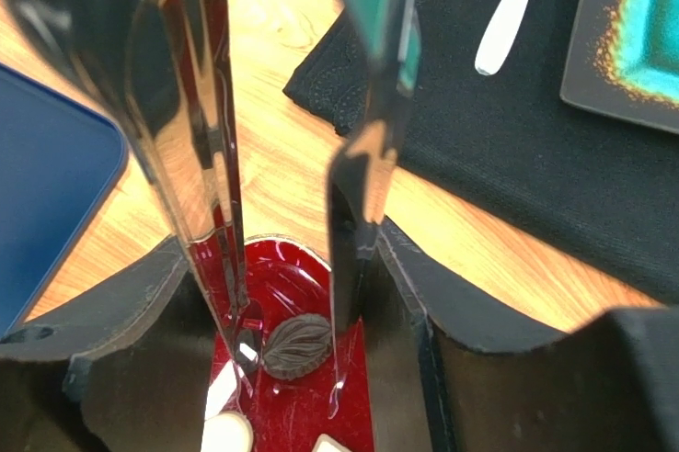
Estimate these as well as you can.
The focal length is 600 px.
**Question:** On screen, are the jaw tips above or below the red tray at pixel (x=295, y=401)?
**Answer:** above

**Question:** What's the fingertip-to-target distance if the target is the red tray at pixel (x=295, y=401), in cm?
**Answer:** 14.6 cm

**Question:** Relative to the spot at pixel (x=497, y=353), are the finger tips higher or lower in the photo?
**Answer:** higher

